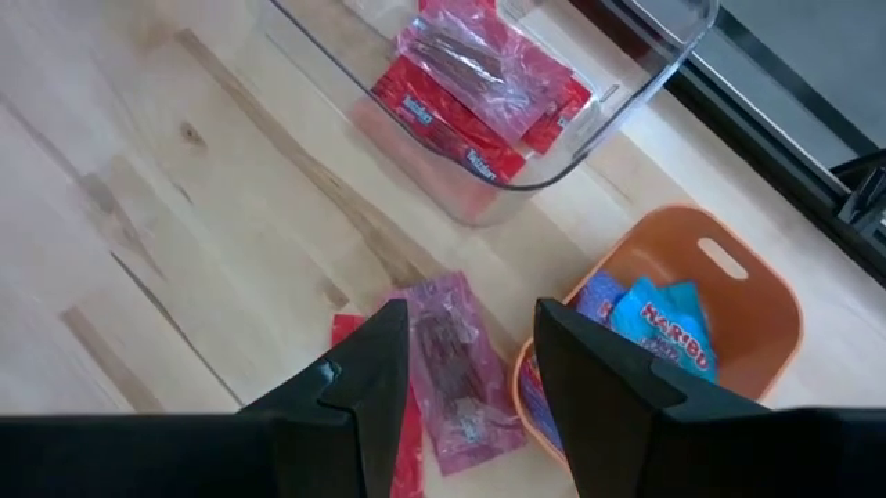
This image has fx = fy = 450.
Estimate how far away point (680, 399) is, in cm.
6.2
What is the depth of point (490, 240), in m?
0.297
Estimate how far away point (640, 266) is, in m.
0.292
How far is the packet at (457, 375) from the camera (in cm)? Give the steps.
Actual span ≈ 11.0 cm
Endpoints: (426, 282), (485, 459)
Span in the image = √((485 - 426)² + (459 - 282)²) = 187 px
Distance = focal length · actual span / span in the image = 450 · 11.0 / 187 = 26.5 cm
